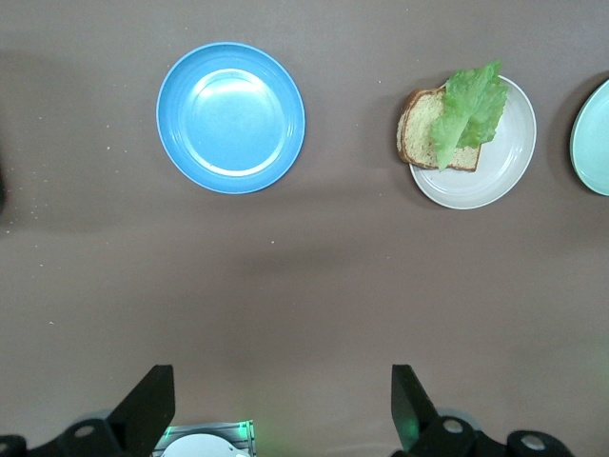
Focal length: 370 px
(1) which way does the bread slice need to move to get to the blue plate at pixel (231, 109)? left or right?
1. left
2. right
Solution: 1. left
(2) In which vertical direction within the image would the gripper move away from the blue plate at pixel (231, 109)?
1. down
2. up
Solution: 1. down
